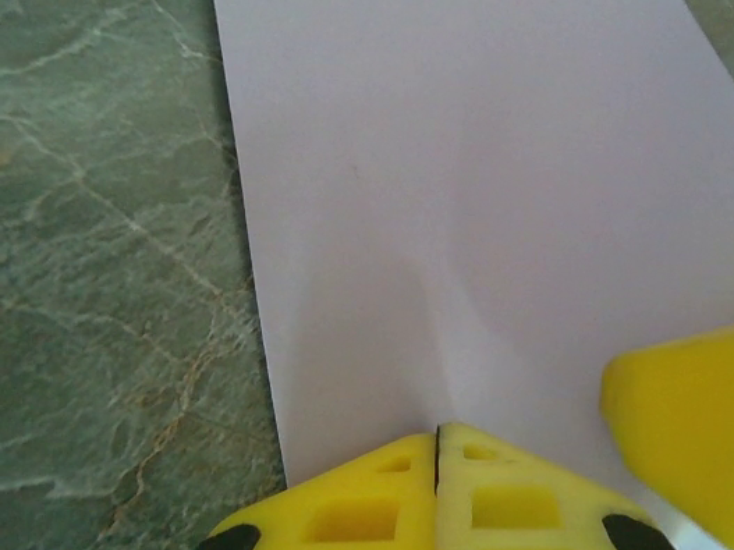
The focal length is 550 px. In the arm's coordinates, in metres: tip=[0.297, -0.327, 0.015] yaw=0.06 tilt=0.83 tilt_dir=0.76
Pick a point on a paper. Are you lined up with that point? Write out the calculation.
Paper: at (511, 183)
Spot straight below the gripper: (438, 454)
Error right in the image ≈ 0.017 m
Error up in the image ≈ 0.049 m
Image right, in the arm's axes = (cos(yaw), sin(yaw)) = (cos(0.06), sin(0.06)) = (0.998, 0.060)
Image up, in the arm's axes = (-sin(yaw), cos(yaw)) = (-0.060, 0.998)
Move = error right × image right + error up × image up = 0.017 × (0.998, 0.060) + 0.049 × (-0.060, 0.998) = (0.014, 0.050) m
Goal = tip + move = (0.297, -0.327) + (0.014, 0.050) = (0.311, -0.277) m
Distance to move = √(0.014² + 0.050²) = 0.052 m
Lined up (within 0.02 m)? 0.052 ≥ 0.02, so no
